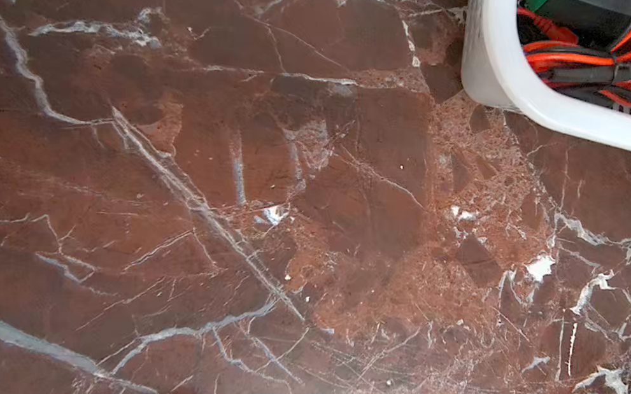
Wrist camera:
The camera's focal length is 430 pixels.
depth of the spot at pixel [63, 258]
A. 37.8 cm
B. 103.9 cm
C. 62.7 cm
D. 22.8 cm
D. 22.8 cm
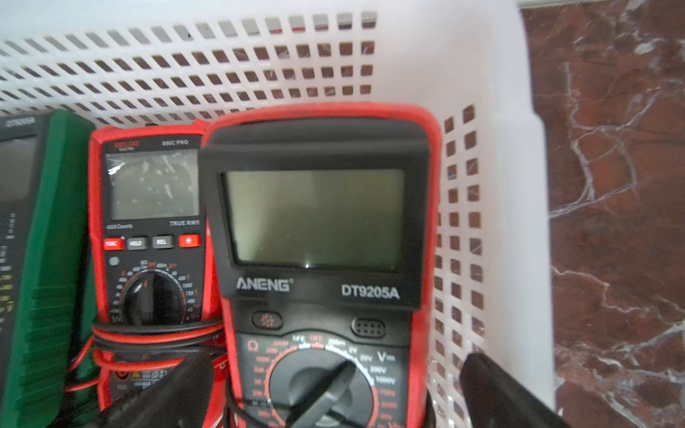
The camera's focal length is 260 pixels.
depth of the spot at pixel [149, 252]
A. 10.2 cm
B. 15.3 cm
B. 15.3 cm
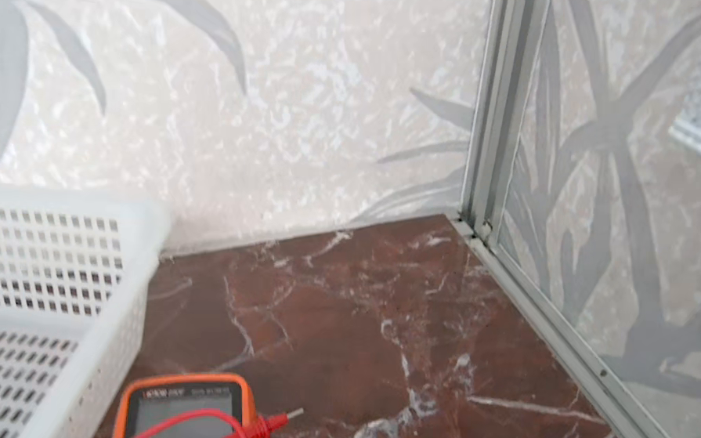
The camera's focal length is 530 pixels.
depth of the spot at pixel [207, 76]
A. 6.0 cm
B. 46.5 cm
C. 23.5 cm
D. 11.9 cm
B. 46.5 cm
